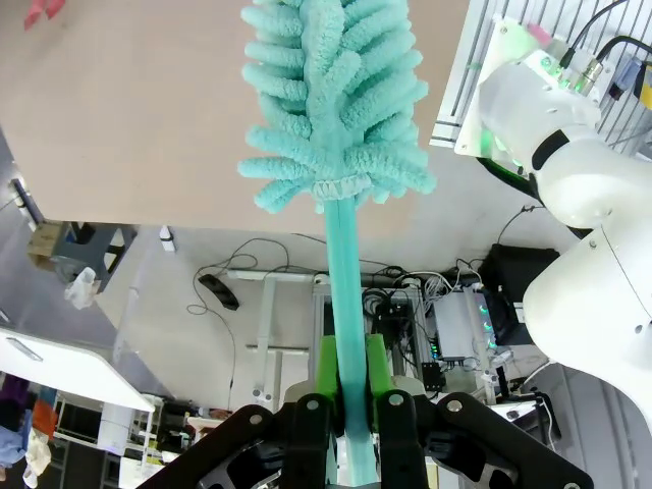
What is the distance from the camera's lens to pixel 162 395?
4115 mm

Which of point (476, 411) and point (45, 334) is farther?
point (45, 334)

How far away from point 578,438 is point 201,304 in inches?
136.25

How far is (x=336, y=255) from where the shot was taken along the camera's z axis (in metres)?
0.113

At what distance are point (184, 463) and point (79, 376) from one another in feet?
4.838

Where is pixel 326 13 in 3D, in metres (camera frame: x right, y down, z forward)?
(-0.001, -0.066, 0.089)

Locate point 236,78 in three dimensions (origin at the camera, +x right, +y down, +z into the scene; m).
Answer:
(-0.099, -0.183, 0.357)

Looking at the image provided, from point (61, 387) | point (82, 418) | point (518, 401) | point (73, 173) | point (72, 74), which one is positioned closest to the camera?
point (72, 74)

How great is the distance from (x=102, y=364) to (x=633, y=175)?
4.460 ft

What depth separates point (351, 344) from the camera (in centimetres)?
11.7

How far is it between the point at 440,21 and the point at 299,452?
1.244 ft

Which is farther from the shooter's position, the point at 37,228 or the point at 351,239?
the point at 37,228

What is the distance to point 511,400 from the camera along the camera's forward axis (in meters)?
1.649

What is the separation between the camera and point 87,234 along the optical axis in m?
1.444

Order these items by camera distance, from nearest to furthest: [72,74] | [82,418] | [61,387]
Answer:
[72,74], [61,387], [82,418]

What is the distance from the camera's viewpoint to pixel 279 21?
96 millimetres

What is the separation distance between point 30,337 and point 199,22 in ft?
4.000

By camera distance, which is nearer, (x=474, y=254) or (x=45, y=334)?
(x=474, y=254)

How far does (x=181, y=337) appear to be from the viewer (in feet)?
8.961

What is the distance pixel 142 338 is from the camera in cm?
278.7

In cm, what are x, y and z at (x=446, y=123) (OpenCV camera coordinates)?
(18.8, -20.4, 55.0)

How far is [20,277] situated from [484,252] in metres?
3.194

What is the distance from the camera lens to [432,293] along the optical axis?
6.683 feet
